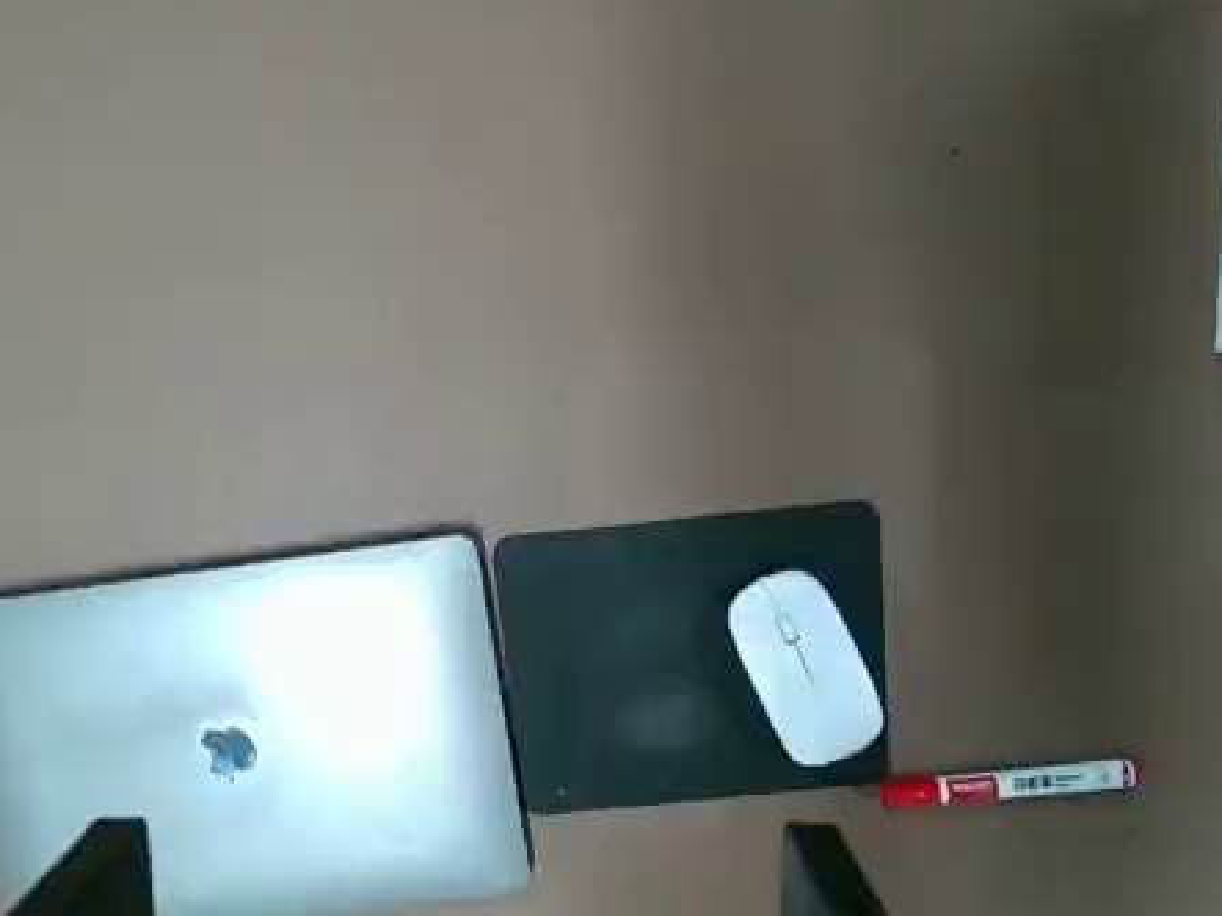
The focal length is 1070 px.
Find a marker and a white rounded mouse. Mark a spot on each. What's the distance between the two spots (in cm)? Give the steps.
Marker: pixel (1099, 776), depth ≈ 59.1 cm
White rounded mouse: pixel (787, 627), depth ≈ 56.2 cm
Offset across the image ≈ 20.1 cm
Depth offset = 59.1 - 56.2 = 2.9 cm
Distance = √(offset across the image² + depth offset²) = √(20.1² + 2.9²) = 20.3 cm
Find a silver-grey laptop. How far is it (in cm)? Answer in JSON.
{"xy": [296, 710], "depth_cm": 58.5}
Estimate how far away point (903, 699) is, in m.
0.592
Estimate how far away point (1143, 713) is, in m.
0.592
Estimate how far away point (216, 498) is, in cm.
57.4
